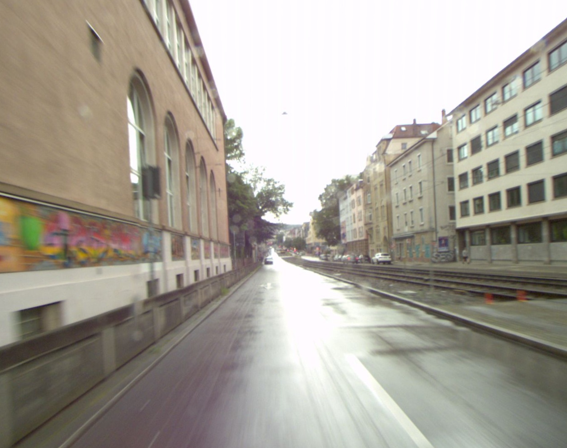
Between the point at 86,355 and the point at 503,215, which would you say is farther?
the point at 503,215

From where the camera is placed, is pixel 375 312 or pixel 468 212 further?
pixel 468 212

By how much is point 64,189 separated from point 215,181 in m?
24.3

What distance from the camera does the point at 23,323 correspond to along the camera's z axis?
6.74 m

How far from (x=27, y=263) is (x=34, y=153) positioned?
205cm

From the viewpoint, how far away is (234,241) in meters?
45.7

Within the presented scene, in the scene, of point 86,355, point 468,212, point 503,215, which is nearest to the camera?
point 86,355

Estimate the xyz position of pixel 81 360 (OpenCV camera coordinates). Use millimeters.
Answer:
(-2174, 1472, 4250)

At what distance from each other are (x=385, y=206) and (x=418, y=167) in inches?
634

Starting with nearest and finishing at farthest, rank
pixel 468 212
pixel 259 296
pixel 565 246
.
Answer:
pixel 259 296
pixel 565 246
pixel 468 212

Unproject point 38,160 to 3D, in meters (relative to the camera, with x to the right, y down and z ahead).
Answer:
(-4.50, -1.14, 7.54)

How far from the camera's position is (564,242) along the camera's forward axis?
30.0 meters

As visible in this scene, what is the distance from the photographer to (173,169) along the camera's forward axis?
20042 mm

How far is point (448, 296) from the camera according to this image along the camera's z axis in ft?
39.7

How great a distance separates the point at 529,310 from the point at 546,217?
27412 mm

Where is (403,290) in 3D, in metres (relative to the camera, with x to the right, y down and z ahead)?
(4.04, 2.28, 14.00)

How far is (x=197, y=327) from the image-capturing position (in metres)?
9.30

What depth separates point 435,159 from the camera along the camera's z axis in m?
50.2

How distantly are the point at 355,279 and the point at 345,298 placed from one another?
310 inches

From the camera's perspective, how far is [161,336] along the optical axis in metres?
7.32

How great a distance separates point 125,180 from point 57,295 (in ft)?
17.3

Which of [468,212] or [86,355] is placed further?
[468,212]

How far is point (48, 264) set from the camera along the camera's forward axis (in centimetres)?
738
